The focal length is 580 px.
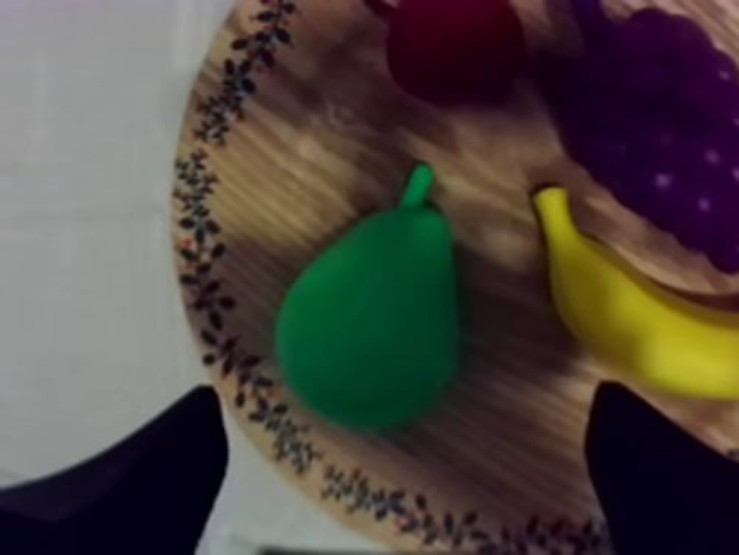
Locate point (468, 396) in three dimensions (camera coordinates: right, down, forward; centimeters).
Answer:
(3.9, 4.7, 22.3)

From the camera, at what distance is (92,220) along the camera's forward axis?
10.13 inches

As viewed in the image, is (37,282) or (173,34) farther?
(37,282)

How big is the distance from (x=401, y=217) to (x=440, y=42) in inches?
2.34

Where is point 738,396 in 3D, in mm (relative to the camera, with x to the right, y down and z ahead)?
(124, 41, 163)

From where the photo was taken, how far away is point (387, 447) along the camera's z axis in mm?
232

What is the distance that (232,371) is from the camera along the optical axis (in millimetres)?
241

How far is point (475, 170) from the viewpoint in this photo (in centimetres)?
21.0

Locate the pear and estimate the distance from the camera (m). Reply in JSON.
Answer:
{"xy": [368, 325], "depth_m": 0.177}

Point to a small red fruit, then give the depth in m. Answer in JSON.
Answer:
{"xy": [452, 46], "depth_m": 0.170}

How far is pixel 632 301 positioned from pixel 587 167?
4.7 cm

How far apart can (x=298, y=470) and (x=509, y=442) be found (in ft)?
0.299

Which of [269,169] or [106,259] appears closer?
[269,169]

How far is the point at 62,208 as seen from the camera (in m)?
0.261

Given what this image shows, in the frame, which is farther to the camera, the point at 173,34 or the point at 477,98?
the point at 173,34

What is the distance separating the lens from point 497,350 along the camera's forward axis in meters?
0.218

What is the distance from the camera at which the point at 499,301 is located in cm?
21.5

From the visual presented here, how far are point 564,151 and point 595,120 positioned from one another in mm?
37

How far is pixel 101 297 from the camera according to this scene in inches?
10.38
